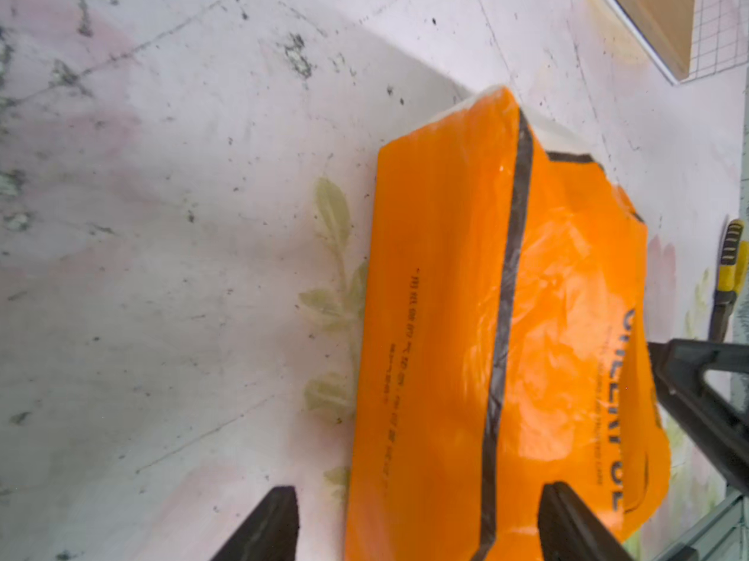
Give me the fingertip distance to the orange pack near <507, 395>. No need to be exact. approximately 3 centimeters
